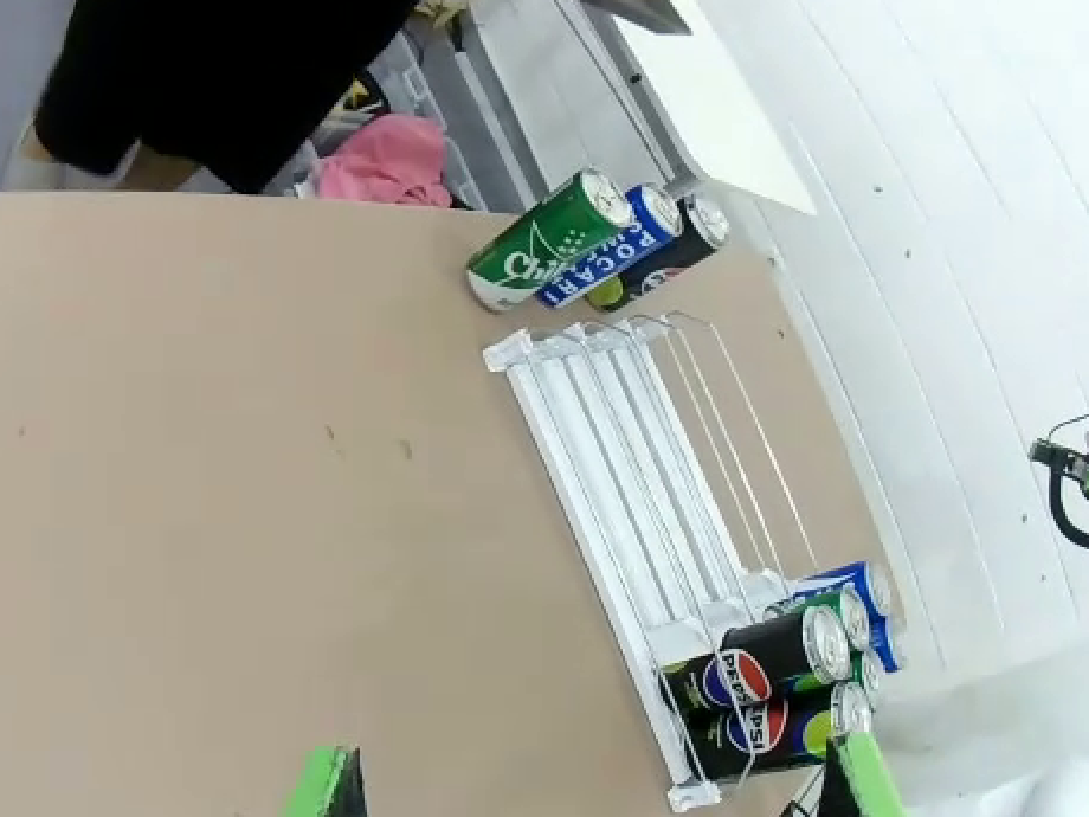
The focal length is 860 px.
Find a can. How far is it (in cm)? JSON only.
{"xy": [585, 214], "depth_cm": 56.7}
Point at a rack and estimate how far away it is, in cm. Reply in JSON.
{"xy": [647, 472], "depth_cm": 72.4}
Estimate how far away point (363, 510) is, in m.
0.505
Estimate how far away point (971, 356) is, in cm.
176.8
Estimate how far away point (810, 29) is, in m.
1.853
